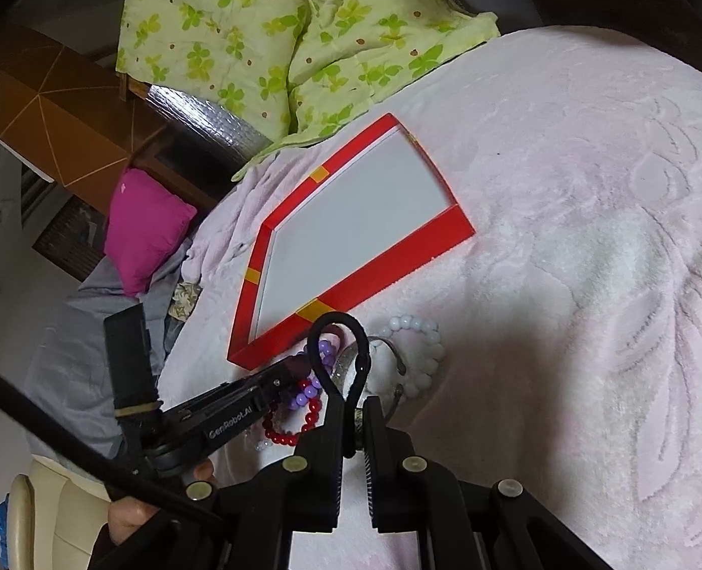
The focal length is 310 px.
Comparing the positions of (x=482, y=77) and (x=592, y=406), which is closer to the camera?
(x=592, y=406)

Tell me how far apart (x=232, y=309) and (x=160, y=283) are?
518 mm

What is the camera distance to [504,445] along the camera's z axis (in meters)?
0.119

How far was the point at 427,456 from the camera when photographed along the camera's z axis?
14.2cm

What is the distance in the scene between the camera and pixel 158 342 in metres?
0.739

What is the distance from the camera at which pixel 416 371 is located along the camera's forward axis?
0.585ft

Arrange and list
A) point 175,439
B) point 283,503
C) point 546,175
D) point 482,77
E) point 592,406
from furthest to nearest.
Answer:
1. point 482,77
2. point 546,175
3. point 175,439
4. point 592,406
5. point 283,503

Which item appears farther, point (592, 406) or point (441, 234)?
point (441, 234)

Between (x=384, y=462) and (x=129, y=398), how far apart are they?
151 mm

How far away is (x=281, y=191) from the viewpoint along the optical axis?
635 mm

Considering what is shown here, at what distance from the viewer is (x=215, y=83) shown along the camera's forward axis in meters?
0.789

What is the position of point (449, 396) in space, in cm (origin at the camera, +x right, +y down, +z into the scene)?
(5.4, 5.9, 15.4)

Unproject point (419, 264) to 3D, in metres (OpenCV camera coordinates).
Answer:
(0.050, -0.016, 0.223)

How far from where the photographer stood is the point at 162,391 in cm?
60.8

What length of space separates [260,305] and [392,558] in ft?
1.048

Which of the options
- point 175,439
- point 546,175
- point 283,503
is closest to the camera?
point 283,503

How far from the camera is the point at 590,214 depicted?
0.488 ft

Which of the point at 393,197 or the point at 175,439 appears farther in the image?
the point at 393,197

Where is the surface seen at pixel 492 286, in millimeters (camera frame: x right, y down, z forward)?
(85, -1, 173)

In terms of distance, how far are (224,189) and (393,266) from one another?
1069 millimetres

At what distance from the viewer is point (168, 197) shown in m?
0.845

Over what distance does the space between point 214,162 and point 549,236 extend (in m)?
1.220

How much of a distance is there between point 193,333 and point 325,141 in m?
0.515
